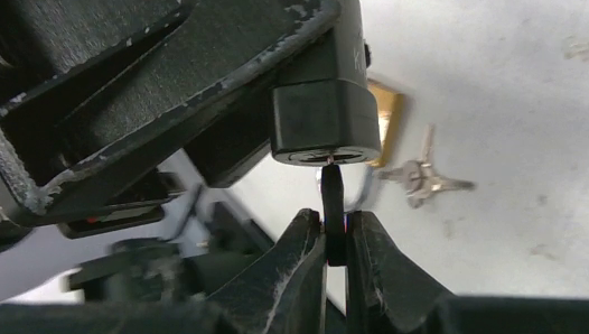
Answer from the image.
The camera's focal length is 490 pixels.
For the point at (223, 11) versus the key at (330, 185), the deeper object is the key at (330, 185).
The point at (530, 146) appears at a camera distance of 24 cm.
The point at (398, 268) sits 9 cm from the camera.
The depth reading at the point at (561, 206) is 22 cm.
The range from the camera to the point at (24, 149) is 11 cm.
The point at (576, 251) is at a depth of 22 cm.
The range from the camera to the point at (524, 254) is 24 cm.
